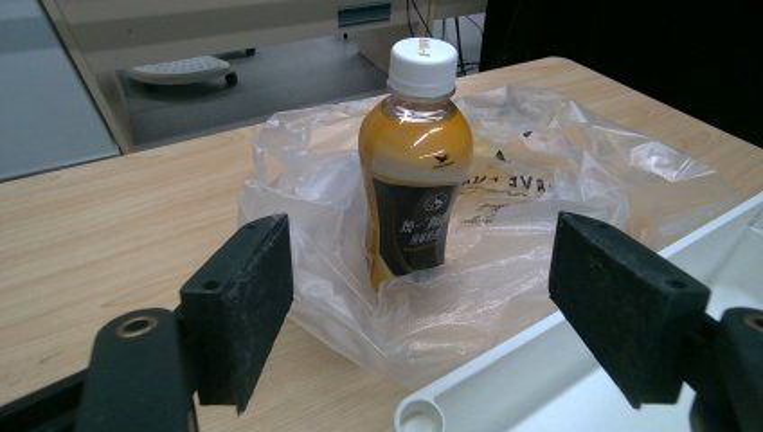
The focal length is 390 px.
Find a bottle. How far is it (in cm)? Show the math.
Pixel: (414, 137)
Opposite edges: (361, 166), (471, 157)
Size in the image = sqrt((471 - 361)**2 + (166 - 157)**2) = 110 px
Actual size ~ 5.4 cm
Distance from the camera = focal length * actual size / size in the image = 390 * 5.4 / 110 = 19.1 cm
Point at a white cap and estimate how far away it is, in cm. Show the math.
Pixel: (421, 56)
Opposite edges: (391, 67), (456, 67)
Size in the image = 456 - 391 = 65 px
Actual size ~ 2.8 cm
Distance from the camera = focal length * actual size / size in the image = 390 * 2.8 / 65 = 16.8 cm
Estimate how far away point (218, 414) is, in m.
0.215
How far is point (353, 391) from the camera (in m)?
0.227
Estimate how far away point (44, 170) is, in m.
1.211
